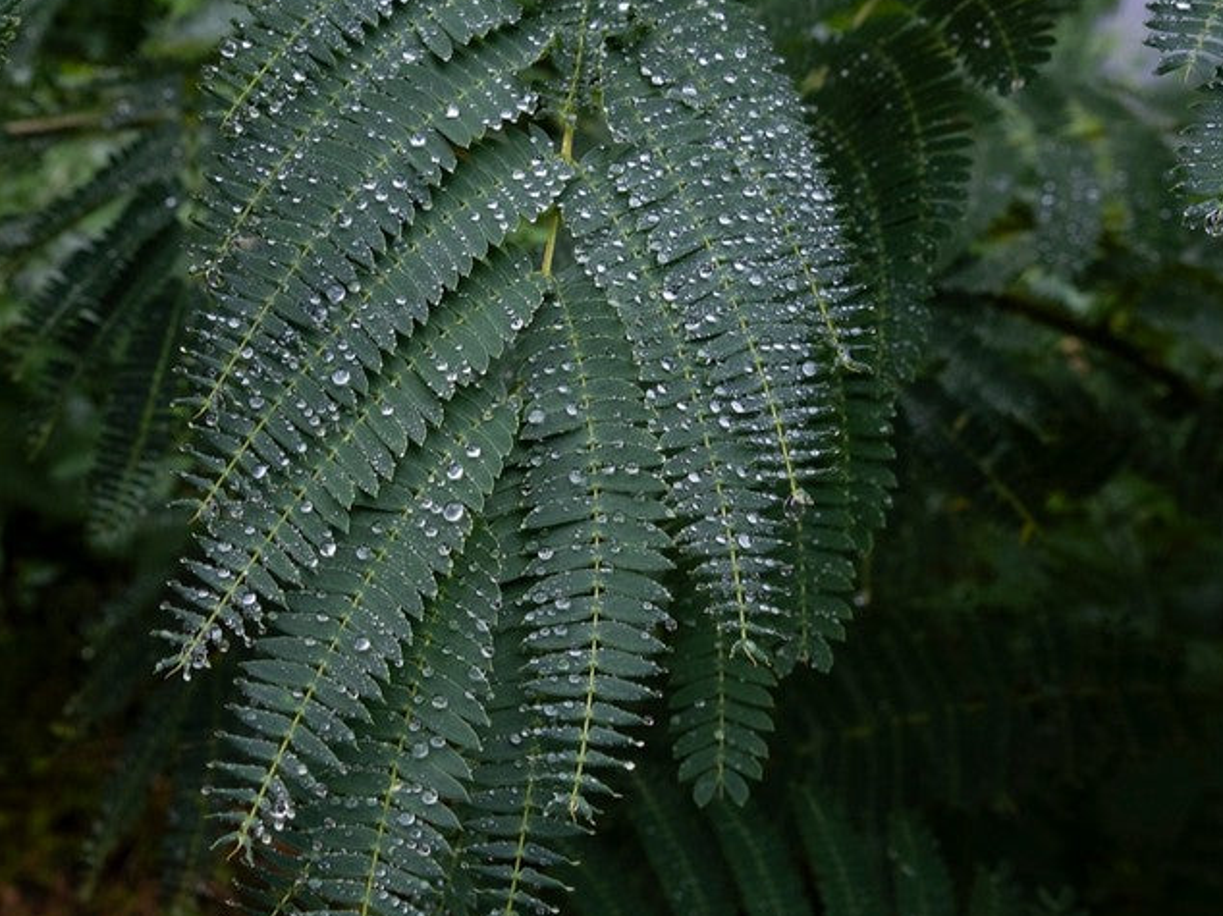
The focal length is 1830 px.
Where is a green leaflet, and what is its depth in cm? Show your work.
Location: (589, 542)
Edges: (581, 274), (589, 820)
Apparent span = √((589 - 581)² + (820 - 274)²) = 546 px
Physical span ≈ 10.7 cm
Distance = focal length × physical span / apparent span = 1830 × 10.7 / 546 = 35.9 cm
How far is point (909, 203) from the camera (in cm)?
45.0
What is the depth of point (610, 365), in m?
0.370
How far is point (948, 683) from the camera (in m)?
0.606
